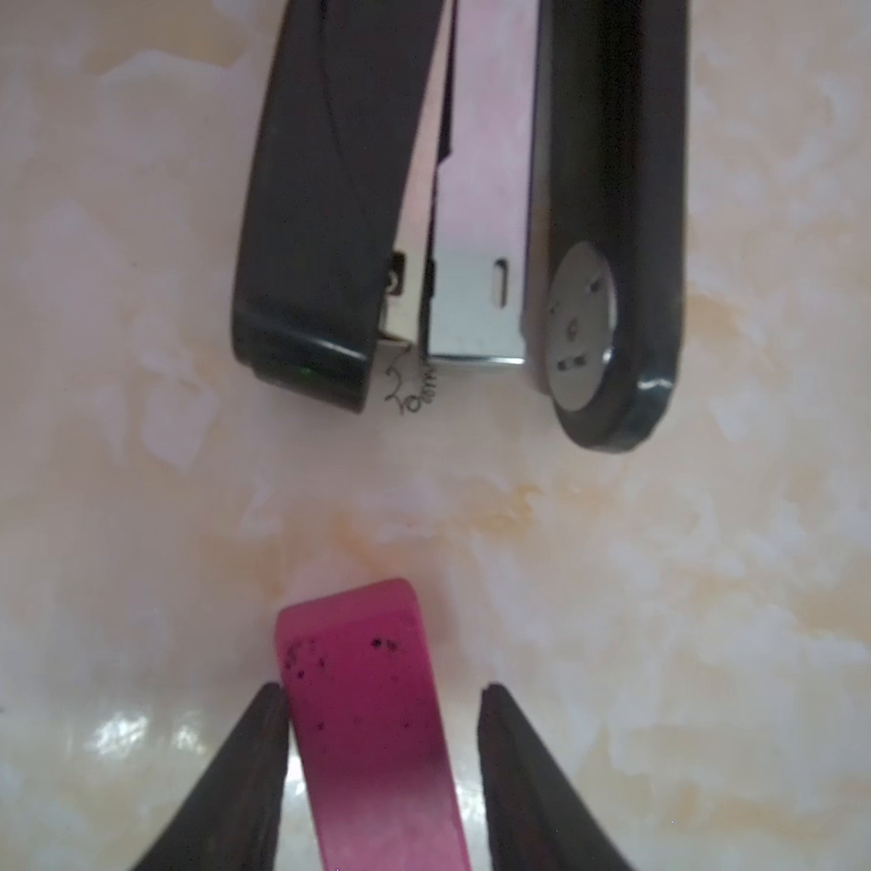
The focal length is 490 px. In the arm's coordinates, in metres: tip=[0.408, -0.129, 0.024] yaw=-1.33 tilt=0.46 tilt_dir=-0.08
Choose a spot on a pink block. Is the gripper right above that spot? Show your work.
Pink block: pixel (358, 754)
Going straight down, the gripper lands at: (383, 708)
Offset right in the image ≈ -0.005 m
Offset up in the image ≈ -0.008 m
Image right, in the arm's axes = (cos(yaw), sin(yaw)) = (cos(-1.33), sin(-1.33)) = (0.238, -0.971)
Image up, in the arm's axes = (-sin(yaw), cos(yaw)) = (0.971, 0.238)
Move = offset right × image right + offset up × image up = -0.005 × (0.238, -0.971) + (-0.008) × (0.971, 0.238) = (-0.009, 0.003) m
Target = tip + move = (0.408, -0.129) + (-0.009, 0.003) = (0.399, -0.126) m
Length of the move = √((-0.009)² + 0.003²) = 0.009 m
Lined up (within 0.02 m)? 0.009 < 0.02, so yes
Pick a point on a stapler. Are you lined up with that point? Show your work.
Stapler: pixel (326, 226)
Going straight down, the gripper lands at: (383, 708)
Offset right in the image ≈ -0.011 m
Offset up in the image ≈ 0.082 m
Image right, in the arm's axes = (cos(yaw), sin(yaw)) = (cos(-1.33), sin(-1.33)) = (0.238, -0.971)
Image up, in the arm's axes = (-sin(yaw), cos(yaw)) = (0.971, 0.238)
Move = offset right × image right + offset up × image up = -0.011 × (0.238, -0.971) + 0.082 × (0.971, 0.238) = (0.077, 0.030) m
Target = tip + move = (0.408, -0.129) + (0.077, 0.030) = (0.485, -0.099) m
Length of the move = √(0.077² + 0.030²) = 0.083 m
Lined up (within 0.02 m)? 0.083 ≥ 0.02, so no
